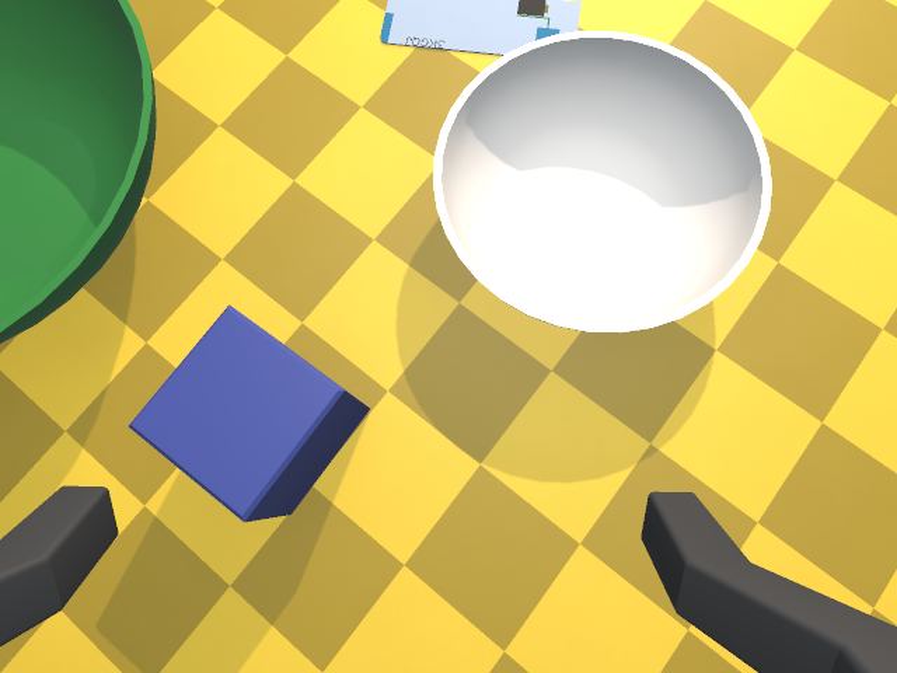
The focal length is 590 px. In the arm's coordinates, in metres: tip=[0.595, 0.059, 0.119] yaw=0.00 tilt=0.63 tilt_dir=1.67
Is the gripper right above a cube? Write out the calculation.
Cube: at (248, 419)
Where the gripper would land if lowered vertically: (425, 500)
Offset right in the picture ≈ -0.049 m
Offset up in the picture ≈ 0.024 m
Picture right, in the arm's axes = (cos(yaw), sin(yaw)) = (cos(0.00), sin(0.00)) = (1.000, 0.000)
Picture up, in the arm's axes = (-sin(yaw), cos(yaw)) = (0.000, 1.000)
Move = offset right × picture right + offset up × picture up = -0.049 × (1.000, 0.000) + 0.024 × (0.000, 1.000) = (-0.049, 0.024) m
Goal = tip + move = (0.595, 0.059) + (-0.049, 0.024) = (0.546, 0.083) m
Length of the move = √((-0.049)² + 0.024²) = 0.055 m
Lined up (within 0.02 m)? 0.055 ≥ 0.02, so no
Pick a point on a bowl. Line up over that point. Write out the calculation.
Bowl: at (601, 181)
Where the gripper would land if lowered vertically: (425, 500)
Offset right in the picture ≈ 0.069 m
Offset up in the picture ≈ 0.124 m
Picture right, in the arm's axes = (cos(yaw), sin(yaw)) = (cos(0.00), sin(0.00)) = (1.000, 0.000)
Picture up, in the arm's axes = (-sin(yaw), cos(yaw)) = (0.000, 1.000)
Move = offset right × picture right + offset up × picture up = 0.069 × (1.000, 0.000) + 0.124 × (0.000, 1.000) = (0.069, 0.124) m
Goal = tip + move = (0.595, 0.059) + (0.069, 0.124) = (0.664, 0.183) m
Length of the move = √(0.069² + 0.124²) = 0.142 m
Lined up to begin with (within 0.02 m)? 0.142 ≥ 0.02, so no
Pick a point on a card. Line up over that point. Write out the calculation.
Card: at (477, 23)
Where the gripper would land if lowered vertically: (425, 500)
Offset right in the picture ≈ 0.019 m
Offset up in the picture ≈ 0.204 m
Picture right, in the arm's axes = (cos(yaw), sin(yaw)) = (cos(0.00), sin(0.00)) = (1.000, 0.000)
Picture up, in the arm's axes = (-sin(yaw), cos(yaw)) = (0.000, 1.000)
Move = offset right × picture right + offset up × picture up = 0.019 × (1.000, 0.000) + 0.204 × (0.000, 1.000) = (0.019, 0.204) m
Goal = tip + move = (0.595, 0.059) + (0.019, 0.204) = (0.614, 0.263) m
Length of the move = √(0.019² + 0.204²) = 0.205 m
Lined up to begin with (within 0.02 m)? 0.205 ≥ 0.02, so no
